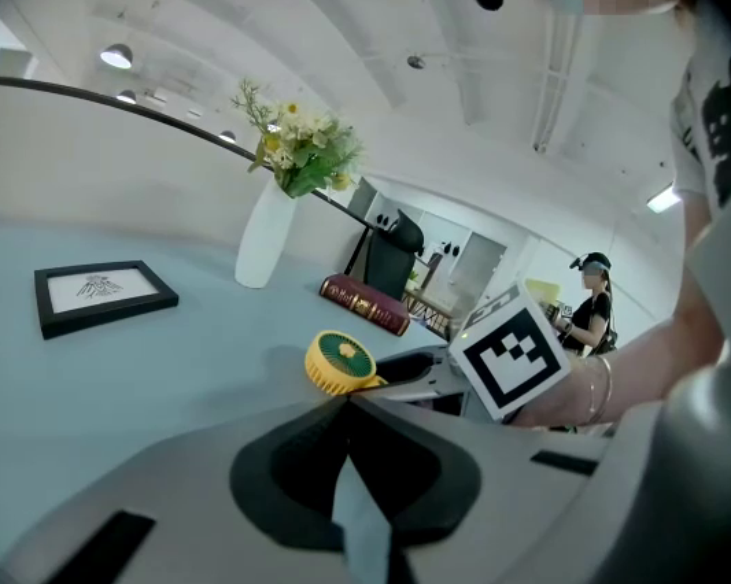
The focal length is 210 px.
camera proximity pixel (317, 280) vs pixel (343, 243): Pixel (317, 280).
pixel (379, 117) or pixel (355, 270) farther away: Pixel (379, 117).
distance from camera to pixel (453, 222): 180in.
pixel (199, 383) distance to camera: 5in.
